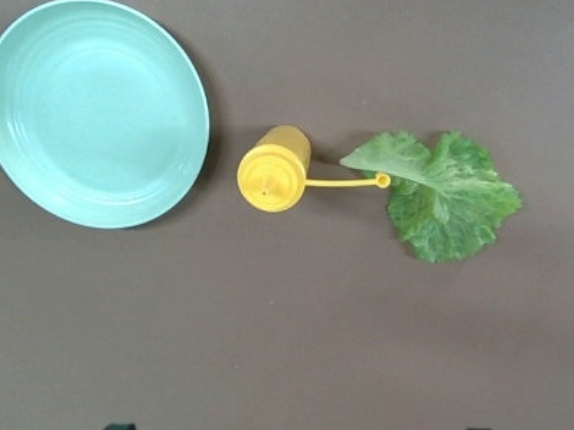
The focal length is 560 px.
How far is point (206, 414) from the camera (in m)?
0.60
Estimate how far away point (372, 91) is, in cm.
50.7
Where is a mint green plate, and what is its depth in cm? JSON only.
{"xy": [97, 123], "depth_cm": 50.7}
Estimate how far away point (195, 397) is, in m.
0.60
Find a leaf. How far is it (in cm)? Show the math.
Pixel: (449, 202)
Edges: (395, 133), (485, 246)
Apparent size = sqrt((485 - 395)**2 + (246 - 133)**2) = 144 px
Physical size ~ 14.0 cm
Depth = focal length * physical size / apparent size = 560 * 14.0 / 144 = 54.4 cm
